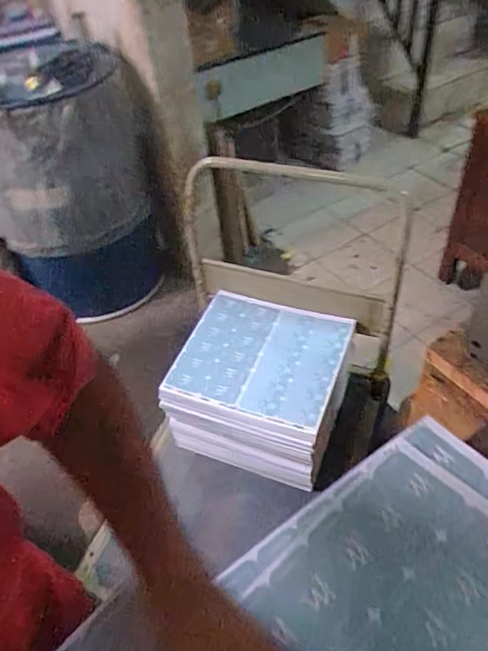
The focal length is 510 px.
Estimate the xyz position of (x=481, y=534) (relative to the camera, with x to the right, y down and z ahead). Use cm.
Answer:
(24.9, 21.8, 53.6)

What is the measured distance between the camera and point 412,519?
55.4 cm

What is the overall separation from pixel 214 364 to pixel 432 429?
0.73m

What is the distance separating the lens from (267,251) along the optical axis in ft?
8.29

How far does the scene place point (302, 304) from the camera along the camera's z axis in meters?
1.40

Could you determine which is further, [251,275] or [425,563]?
[251,275]

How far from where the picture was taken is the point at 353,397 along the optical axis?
1533 millimetres

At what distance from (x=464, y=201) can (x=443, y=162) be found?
45.0 cm

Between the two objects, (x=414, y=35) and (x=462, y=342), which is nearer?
(x=462, y=342)

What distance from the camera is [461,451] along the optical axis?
61.8 cm

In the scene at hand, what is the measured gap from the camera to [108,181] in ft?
6.11

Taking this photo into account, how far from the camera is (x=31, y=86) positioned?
1.74 metres

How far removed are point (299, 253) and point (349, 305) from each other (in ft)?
3.80

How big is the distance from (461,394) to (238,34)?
6.215ft

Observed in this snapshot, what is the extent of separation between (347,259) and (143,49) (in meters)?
1.22

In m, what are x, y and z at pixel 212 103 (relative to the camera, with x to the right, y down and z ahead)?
(-0.149, -1.041, 2.401)

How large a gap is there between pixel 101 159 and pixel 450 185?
1.65 metres

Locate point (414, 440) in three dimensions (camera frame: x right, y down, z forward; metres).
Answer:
(0.208, 0.141, 0.626)

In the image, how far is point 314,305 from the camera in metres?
1.39

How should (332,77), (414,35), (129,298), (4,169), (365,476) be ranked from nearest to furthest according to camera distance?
(365,476) → (4,169) → (129,298) → (414,35) → (332,77)

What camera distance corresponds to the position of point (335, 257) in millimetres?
2313

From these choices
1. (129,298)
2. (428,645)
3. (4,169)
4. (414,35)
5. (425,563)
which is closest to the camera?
(428,645)

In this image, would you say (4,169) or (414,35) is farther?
(414,35)
